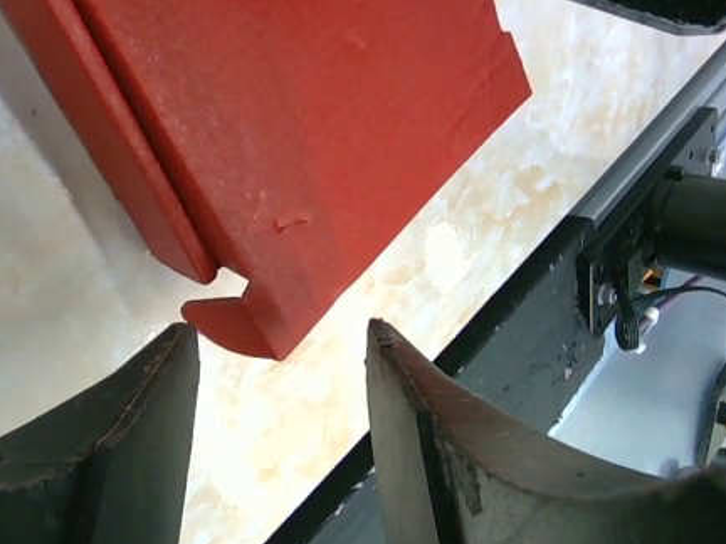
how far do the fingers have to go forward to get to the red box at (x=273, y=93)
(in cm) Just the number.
4

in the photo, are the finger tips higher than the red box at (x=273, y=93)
No

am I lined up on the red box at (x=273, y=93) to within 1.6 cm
No

